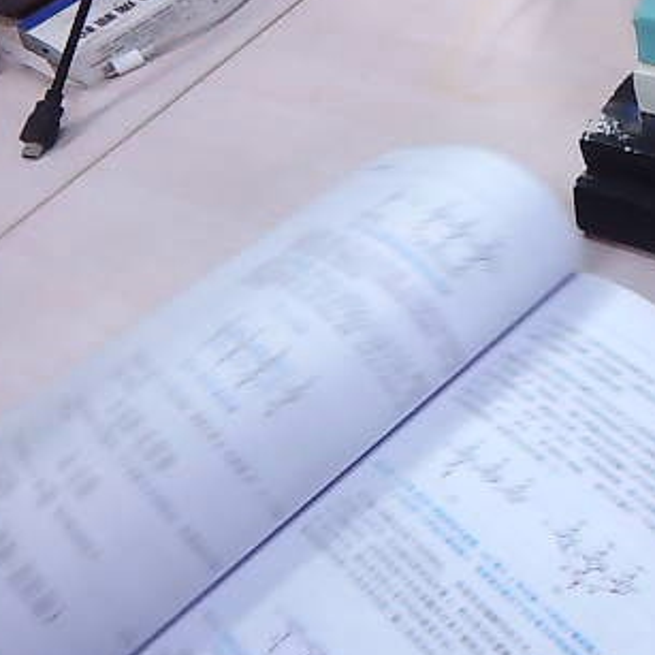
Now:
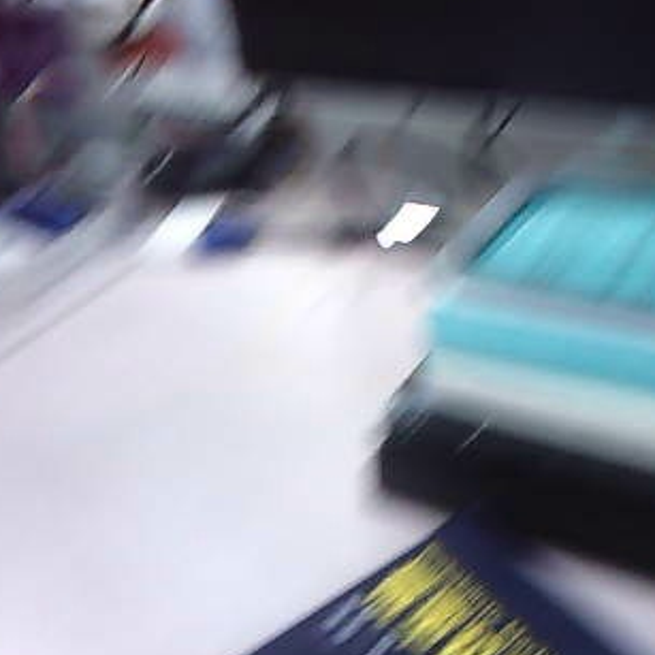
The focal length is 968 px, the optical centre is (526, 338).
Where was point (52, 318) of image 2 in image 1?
[235, 50]
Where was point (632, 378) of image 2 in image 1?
out of view
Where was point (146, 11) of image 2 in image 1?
out of view
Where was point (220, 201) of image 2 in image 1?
out of view
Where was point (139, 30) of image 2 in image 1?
out of view
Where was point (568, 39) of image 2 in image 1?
out of view
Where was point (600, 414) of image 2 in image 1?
out of view
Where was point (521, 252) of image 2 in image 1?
out of view
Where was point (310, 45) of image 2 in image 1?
out of view
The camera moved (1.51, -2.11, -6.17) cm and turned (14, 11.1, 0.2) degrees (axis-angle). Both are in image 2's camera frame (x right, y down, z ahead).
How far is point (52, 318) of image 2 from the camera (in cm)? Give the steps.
In image 1: (235, 50)
Lens distortion: small
Without the rotation = (235, 50) rotated by (-14, -11.1, -0.2) degrees = (32, 284)
Disparity in y = 284 - 318 = -34 px
Pixels from centre = 284 - 338 = -54 px
Depth = (focal length · move down - pixels from centre · move ahead) / disparity = (968 · (-2.11) - (-54) · (-6.17)) / (-34) = (-2042.48 - 333.18) / (-34) = -2375.66 / (-34) = 69.9 cm
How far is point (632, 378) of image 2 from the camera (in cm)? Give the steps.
In image 1: out of view, so can't triangulate
Depth by eye ≈ 44.6 cm
